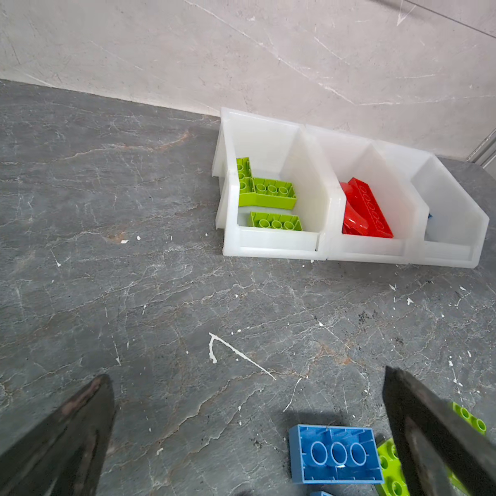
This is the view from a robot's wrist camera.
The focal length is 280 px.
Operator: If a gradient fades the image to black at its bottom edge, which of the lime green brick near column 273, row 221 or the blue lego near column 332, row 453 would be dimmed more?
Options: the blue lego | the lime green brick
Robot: the blue lego
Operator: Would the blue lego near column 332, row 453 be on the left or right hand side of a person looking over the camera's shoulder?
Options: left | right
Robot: right
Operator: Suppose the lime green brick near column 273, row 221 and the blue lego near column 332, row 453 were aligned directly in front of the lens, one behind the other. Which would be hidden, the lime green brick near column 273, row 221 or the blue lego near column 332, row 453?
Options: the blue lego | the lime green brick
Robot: the lime green brick
